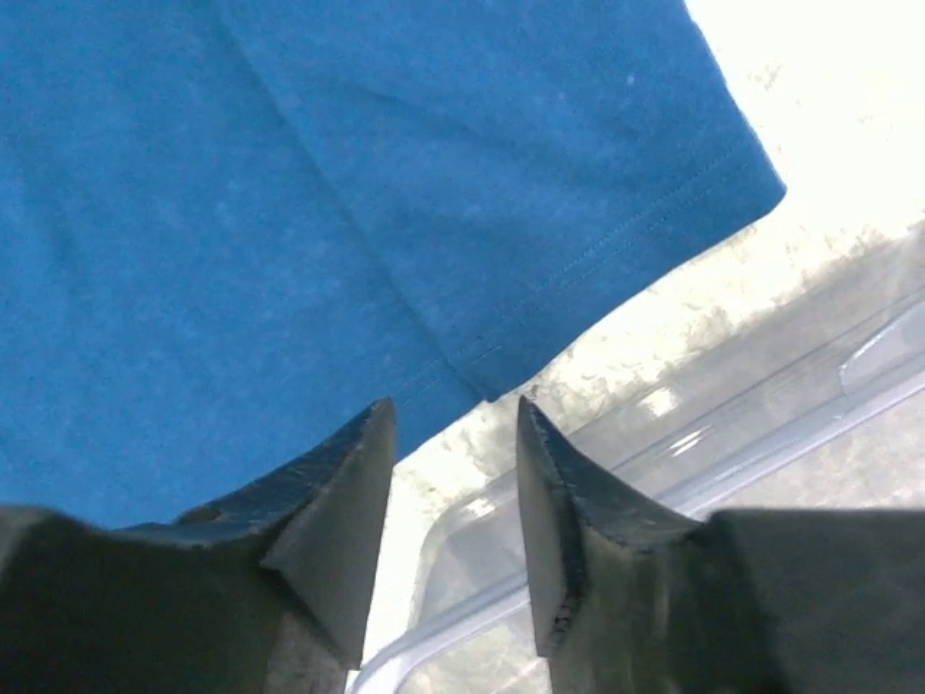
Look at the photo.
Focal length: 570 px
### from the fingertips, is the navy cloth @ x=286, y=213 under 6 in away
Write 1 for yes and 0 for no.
1

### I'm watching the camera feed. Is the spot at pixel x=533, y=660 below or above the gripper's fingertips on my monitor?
below

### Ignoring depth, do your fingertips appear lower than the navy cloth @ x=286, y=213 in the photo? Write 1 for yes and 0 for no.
1

